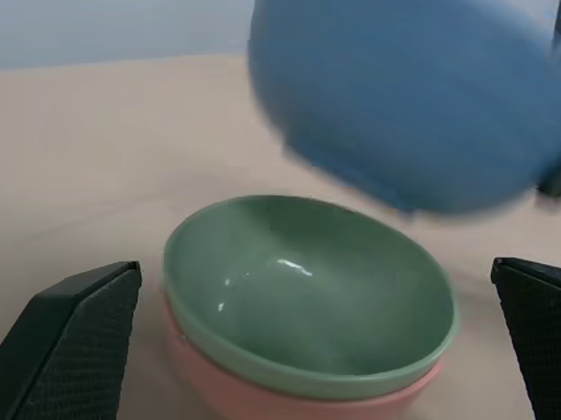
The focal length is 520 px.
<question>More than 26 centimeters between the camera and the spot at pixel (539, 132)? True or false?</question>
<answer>false</answer>
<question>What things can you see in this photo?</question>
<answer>A blue bowl, a green bowl, a pink bowl and two dark gripper fingers.</answer>
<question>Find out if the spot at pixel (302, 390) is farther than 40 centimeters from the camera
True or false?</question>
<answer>false</answer>
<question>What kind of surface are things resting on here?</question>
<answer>They are resting on a plain, light beige surface.</answer>
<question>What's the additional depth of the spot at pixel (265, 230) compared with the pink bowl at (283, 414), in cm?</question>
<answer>10.4 centimeters</answer>
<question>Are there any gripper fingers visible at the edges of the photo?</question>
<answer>Yes, on both sides.</answer>
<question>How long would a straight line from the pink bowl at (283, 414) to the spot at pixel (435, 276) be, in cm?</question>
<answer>10.4 centimeters</answer>
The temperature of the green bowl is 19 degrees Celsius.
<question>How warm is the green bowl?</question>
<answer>The green bowl is at 19 degrees Celsius.</answer>
